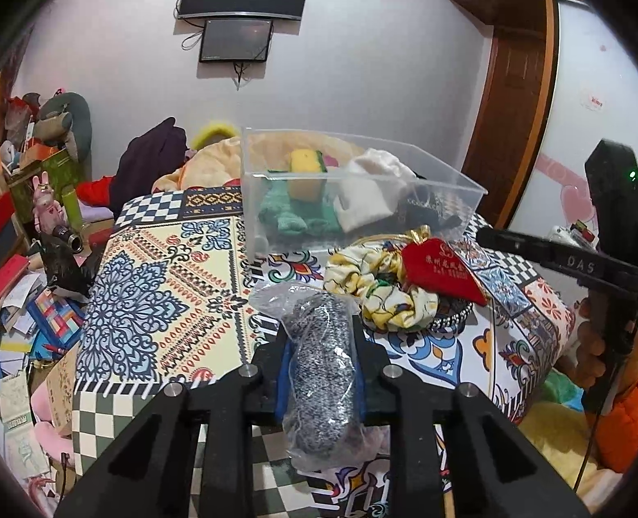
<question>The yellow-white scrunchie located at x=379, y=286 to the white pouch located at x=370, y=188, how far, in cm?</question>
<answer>7.8 cm.</answer>
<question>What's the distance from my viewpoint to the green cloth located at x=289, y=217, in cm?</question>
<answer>18.9 cm.</answer>
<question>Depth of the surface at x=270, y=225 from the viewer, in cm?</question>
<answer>18.9 cm.</answer>
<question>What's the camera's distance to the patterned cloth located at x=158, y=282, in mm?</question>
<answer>171 mm.</answer>
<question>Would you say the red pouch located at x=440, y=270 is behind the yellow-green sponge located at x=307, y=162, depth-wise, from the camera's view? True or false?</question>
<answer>False.</answer>
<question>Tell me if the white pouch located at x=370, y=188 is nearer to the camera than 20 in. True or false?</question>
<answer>True.</answer>
